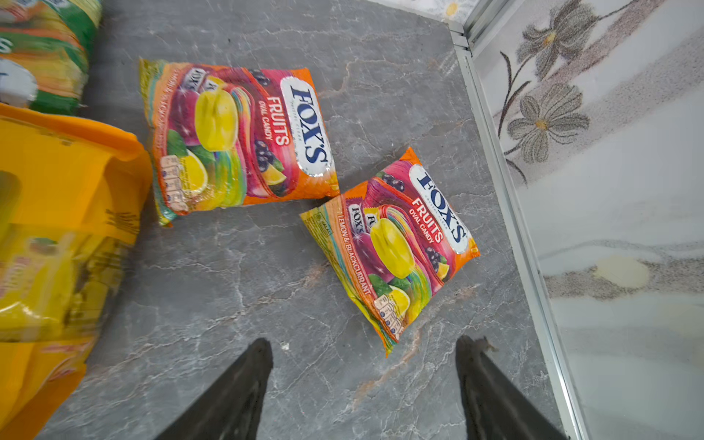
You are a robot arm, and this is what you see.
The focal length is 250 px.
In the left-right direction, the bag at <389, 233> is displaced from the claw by 2.9 centimetres right.
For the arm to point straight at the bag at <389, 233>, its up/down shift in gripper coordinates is 3.2 centimetres down.
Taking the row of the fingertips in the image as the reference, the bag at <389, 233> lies above it.
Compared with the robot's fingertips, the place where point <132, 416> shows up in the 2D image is lower.
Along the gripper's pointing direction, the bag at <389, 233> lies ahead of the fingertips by 13.4 centimetres.
